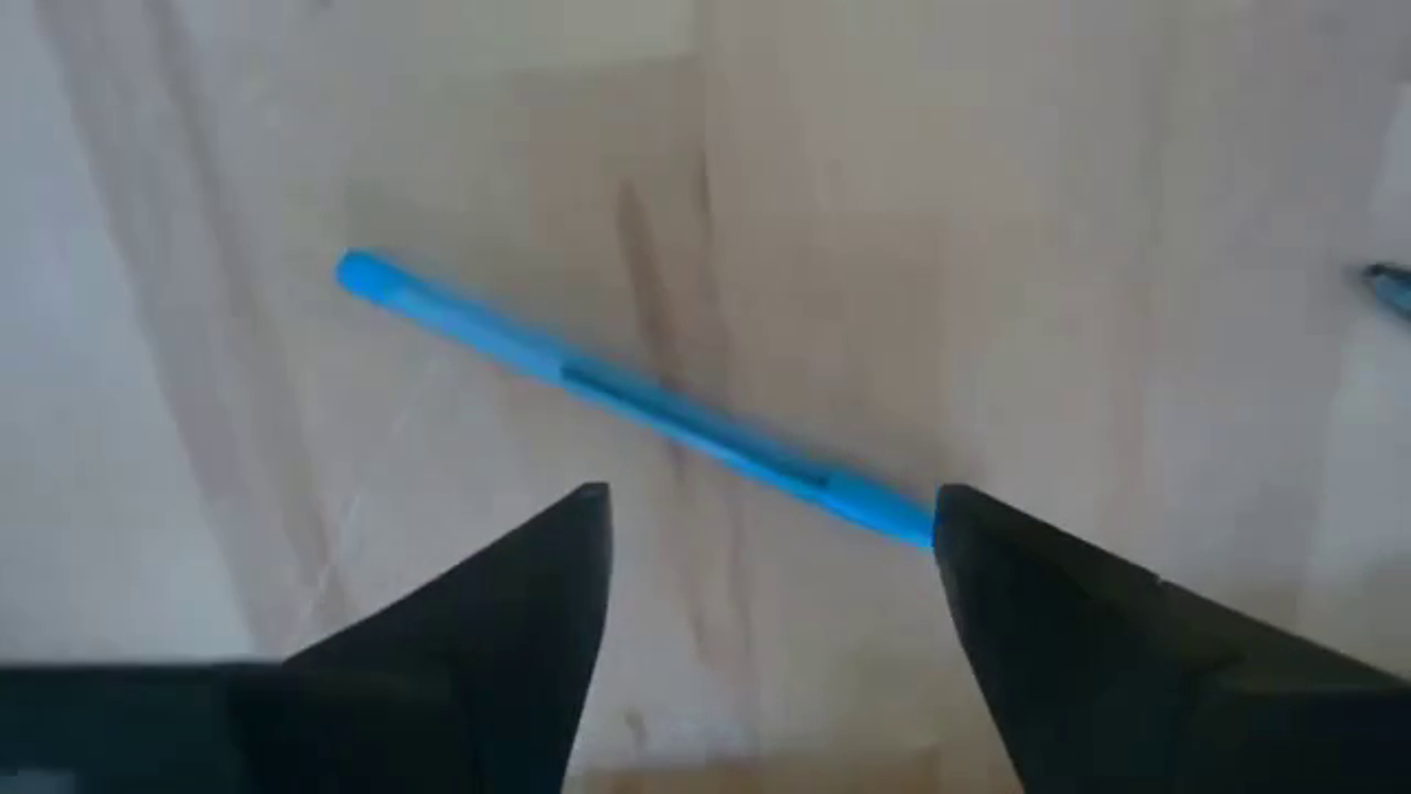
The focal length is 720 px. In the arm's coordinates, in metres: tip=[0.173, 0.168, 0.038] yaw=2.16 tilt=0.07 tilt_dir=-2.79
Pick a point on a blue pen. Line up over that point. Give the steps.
Blue pen: pixel (640, 402)
Spot straight below the gripper: (750, 412)
Offset right in the picture ≈ -0.024 m
Offset up in the picture ≈ 0.004 m
Picture right, in the arm's axes = (cos(yaw), sin(yaw)) = (cos(2.16), sin(2.16)) = (-0.556, 0.831)
Picture up, in the arm's axes = (-sin(yaw), cos(yaw)) = (-0.831, -0.556)
Move = offset right × picture right + offset up × picture up = -0.024 × (-0.556, 0.831) + 0.004 × (-0.831, -0.556) = (0.010, -0.022) m
Target = tip + move = (0.173, 0.168) + (0.010, -0.022) = (0.183, 0.146) m
Distance to move = √(0.010² + (-0.022)²) = 0.024 m
Lined up before moving (within 0.02 m)? 0.024 ≥ 0.02, so no
